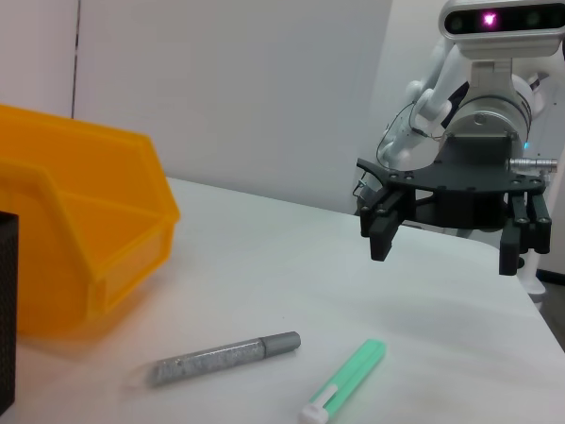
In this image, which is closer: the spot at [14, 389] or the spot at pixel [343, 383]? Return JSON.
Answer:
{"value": "spot at [14, 389]"}
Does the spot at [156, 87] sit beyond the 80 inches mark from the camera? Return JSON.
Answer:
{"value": false}
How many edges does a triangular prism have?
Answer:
Nine edges
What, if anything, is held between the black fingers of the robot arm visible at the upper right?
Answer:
Nothing
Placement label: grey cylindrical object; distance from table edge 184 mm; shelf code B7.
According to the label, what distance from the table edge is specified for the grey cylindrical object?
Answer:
184 mm
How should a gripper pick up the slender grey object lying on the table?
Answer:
Grasp it gently across its narrow width near the middle so that it does not roll or tip.
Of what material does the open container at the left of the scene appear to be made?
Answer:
Plastic
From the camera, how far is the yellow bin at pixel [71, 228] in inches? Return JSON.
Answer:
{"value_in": 13.2}
